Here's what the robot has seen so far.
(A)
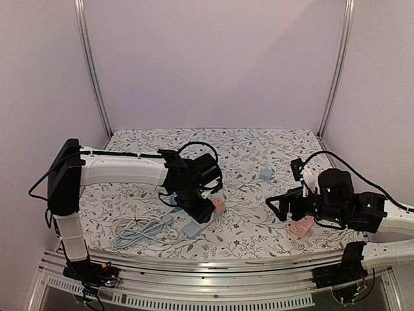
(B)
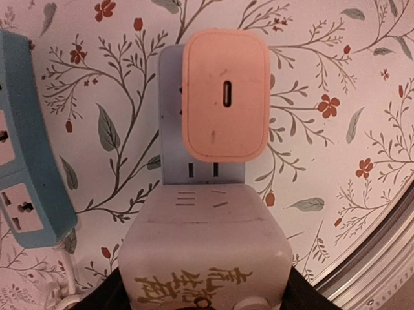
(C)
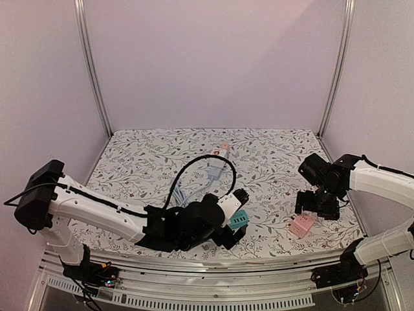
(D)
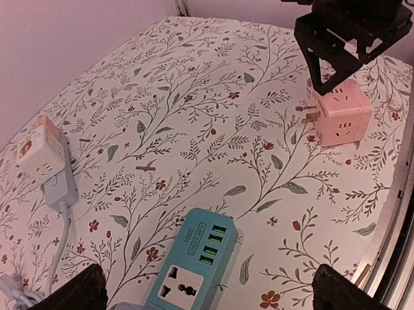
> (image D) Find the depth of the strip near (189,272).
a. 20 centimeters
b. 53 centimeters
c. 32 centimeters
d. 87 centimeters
a. 20 centimeters
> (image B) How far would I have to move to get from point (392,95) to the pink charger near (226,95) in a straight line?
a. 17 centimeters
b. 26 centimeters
a. 17 centimeters
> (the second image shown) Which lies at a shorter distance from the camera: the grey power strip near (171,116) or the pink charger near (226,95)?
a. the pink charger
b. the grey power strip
a. the pink charger
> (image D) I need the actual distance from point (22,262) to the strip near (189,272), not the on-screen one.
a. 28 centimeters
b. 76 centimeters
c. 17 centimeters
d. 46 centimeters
a. 28 centimeters
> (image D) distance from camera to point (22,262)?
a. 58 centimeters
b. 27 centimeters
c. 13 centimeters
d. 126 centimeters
b. 27 centimeters
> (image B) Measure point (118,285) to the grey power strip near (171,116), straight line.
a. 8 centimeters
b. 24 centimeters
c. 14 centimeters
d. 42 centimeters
a. 8 centimeters
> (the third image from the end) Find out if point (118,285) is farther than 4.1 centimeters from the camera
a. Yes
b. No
a. Yes
